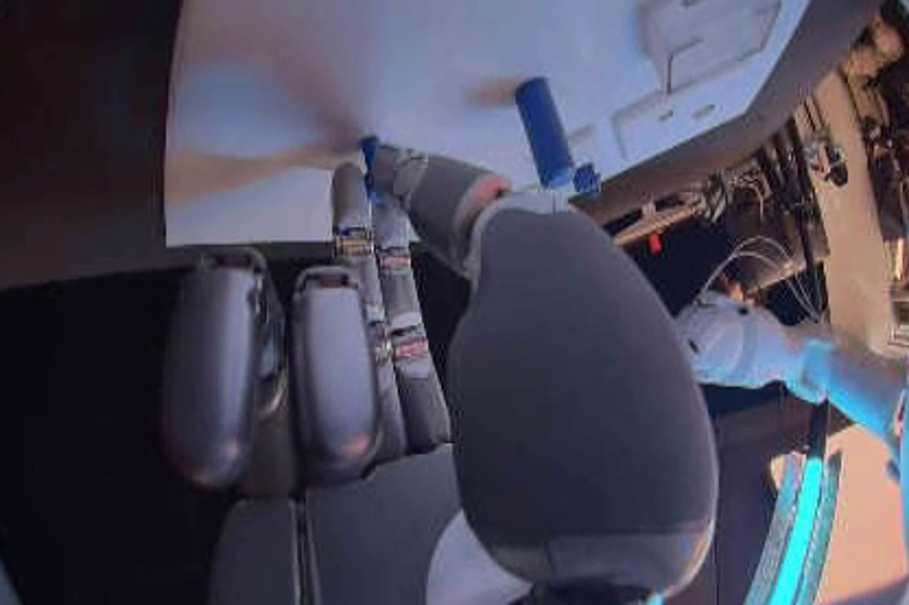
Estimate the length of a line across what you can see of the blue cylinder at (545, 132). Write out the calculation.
Physical span ≈ 4.2 cm
Opposite edges: (529, 79), (561, 184)
Span in the image = √((561 − 529)² + (184 − 79)²) = 110 px
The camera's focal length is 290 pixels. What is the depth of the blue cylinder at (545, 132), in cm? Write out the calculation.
Distance = focal length × physical span ÷ span in the image = 290 × 4.2 ÷ 110 = 11.1 cm
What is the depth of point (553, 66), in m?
0.126
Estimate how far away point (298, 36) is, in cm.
7.5
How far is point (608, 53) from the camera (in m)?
0.122
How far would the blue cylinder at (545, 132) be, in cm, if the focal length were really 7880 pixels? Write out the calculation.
Distance = focal length × physical span ÷ span in the image = 7880 × 4.2 ÷ 110 = 300.9 cm
